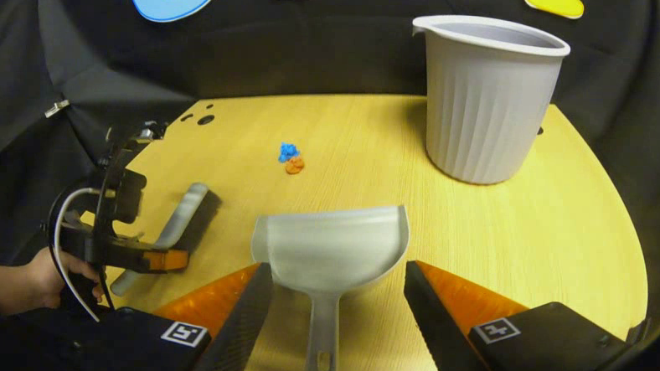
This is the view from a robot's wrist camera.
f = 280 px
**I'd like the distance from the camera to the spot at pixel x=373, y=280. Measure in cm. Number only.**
28.6

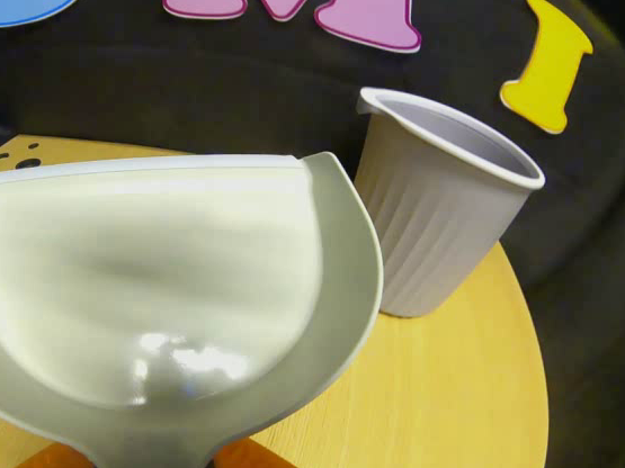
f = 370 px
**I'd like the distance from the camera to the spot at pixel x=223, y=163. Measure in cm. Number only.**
16.8

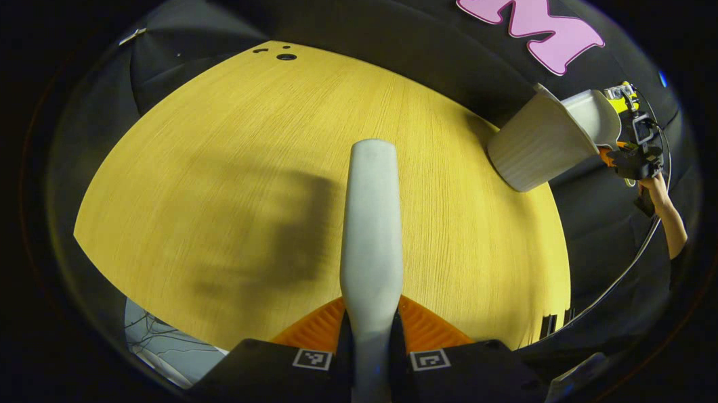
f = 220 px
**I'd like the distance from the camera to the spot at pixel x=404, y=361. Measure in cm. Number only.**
6.6

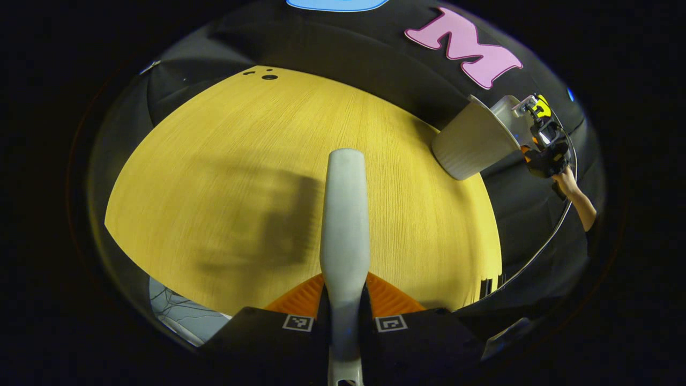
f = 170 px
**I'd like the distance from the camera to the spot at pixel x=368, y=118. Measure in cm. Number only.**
41.7

